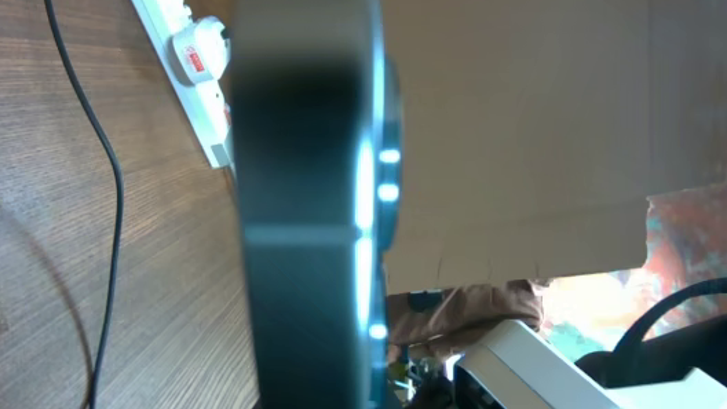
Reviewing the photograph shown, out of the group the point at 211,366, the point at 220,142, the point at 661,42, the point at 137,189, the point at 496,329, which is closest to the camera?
the point at 496,329

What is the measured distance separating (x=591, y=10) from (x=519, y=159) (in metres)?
0.287

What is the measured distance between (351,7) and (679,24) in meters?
1.020

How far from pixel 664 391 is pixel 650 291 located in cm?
296.1

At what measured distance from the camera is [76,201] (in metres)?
0.290

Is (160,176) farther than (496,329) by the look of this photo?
Yes

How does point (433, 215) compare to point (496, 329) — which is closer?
point (496, 329)

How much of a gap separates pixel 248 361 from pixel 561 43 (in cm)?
77.0

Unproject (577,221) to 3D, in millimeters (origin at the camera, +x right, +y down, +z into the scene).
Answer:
(444, 35, 957)

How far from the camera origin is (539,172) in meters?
0.925

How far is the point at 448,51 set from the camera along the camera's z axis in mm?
855

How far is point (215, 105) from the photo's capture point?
461mm

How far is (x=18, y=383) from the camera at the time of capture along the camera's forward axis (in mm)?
230

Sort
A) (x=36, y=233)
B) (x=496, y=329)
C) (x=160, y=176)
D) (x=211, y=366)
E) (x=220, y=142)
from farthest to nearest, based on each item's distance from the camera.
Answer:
(x=220, y=142)
(x=211, y=366)
(x=160, y=176)
(x=36, y=233)
(x=496, y=329)

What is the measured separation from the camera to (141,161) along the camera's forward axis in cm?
36.5

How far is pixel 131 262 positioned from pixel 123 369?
80 millimetres

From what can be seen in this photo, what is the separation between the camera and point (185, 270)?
16.07 inches

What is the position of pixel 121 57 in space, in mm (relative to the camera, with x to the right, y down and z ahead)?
(-201, -123, 360)

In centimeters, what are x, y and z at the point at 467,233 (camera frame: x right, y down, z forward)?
(22.0, 6.3, 97.2)

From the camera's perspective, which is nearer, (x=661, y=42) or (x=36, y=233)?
(x=36, y=233)

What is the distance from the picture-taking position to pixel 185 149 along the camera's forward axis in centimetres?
43.8

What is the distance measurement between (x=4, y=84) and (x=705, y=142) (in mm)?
1090

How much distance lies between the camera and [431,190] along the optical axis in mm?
939
